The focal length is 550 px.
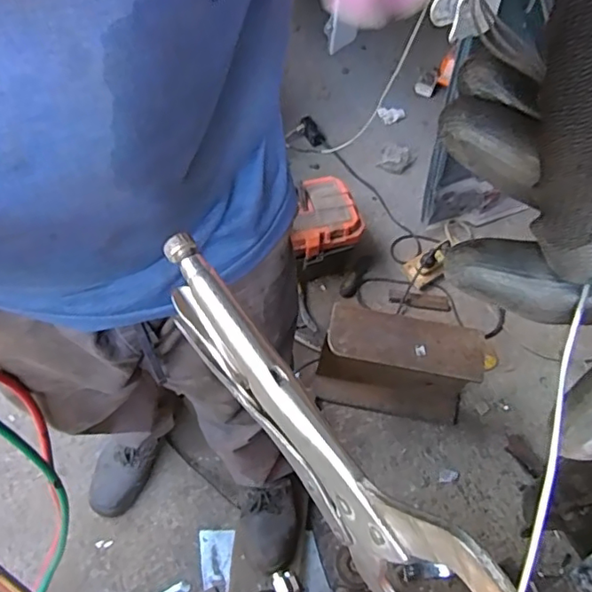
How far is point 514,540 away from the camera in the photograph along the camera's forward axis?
119.2cm

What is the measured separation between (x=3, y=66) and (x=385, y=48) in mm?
2028

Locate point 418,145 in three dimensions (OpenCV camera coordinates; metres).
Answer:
(0.381, -0.464, 1.809)

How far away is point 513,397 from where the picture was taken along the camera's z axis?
4.572 ft

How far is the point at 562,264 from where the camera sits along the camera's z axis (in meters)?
0.14

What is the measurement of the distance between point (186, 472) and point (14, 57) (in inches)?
44.32

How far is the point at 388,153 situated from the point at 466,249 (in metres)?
1.71

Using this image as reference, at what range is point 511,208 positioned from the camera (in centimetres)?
168.1

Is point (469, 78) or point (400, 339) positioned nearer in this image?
point (469, 78)

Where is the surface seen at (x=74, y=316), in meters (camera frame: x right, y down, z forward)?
(-0.192, 0.019, 0.475)

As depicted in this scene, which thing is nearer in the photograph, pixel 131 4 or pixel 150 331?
pixel 131 4

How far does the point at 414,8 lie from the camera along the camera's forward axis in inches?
47.12

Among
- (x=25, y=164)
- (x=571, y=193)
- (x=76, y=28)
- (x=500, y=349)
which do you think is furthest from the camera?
(x=500, y=349)

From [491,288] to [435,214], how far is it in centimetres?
152.2

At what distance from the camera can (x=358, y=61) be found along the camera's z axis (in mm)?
2021

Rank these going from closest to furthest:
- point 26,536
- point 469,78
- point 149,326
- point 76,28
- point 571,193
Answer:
point 571,193, point 469,78, point 76,28, point 149,326, point 26,536

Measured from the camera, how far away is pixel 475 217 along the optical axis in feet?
5.48

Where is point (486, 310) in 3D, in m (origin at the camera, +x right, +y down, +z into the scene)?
(0.517, 0.044, 1.533)

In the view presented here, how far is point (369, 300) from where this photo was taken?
1.53 m

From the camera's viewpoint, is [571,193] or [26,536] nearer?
[571,193]

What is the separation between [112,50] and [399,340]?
3.268 ft

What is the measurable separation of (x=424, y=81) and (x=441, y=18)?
835 mm

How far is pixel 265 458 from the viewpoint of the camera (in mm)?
913
